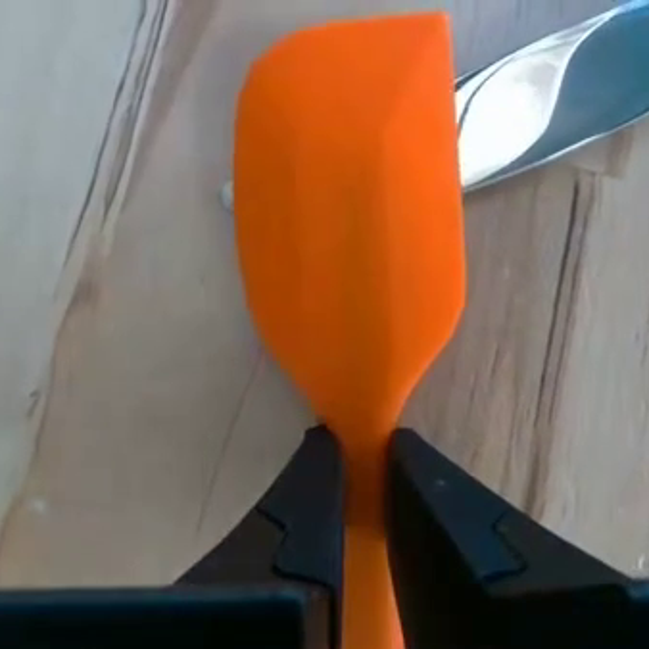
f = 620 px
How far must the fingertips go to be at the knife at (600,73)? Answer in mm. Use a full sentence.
The straight-line distance between the gripper tips and the knife at (600,73) is 71 millimeters.

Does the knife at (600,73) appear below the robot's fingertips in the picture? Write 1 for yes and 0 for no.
0.

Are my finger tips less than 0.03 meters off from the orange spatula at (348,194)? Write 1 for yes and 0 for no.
0

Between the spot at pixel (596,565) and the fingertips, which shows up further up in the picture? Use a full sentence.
The fingertips are further up in the picture.

